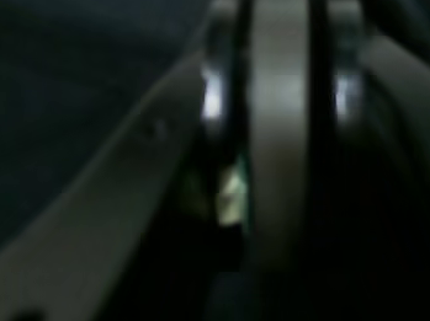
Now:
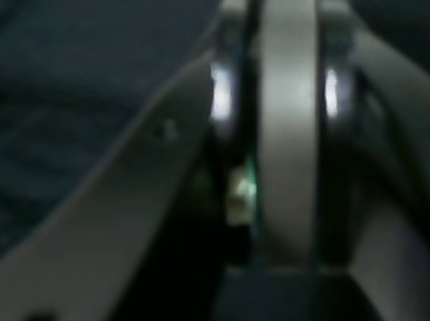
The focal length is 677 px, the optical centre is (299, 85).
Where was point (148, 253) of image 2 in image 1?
on the gripper
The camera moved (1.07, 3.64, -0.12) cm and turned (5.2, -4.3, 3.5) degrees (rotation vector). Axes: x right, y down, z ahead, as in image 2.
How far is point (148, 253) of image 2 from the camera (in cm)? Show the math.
In image 1: it moves with the camera, so can't triangulate
Depth by eye ≈ 6.8 cm
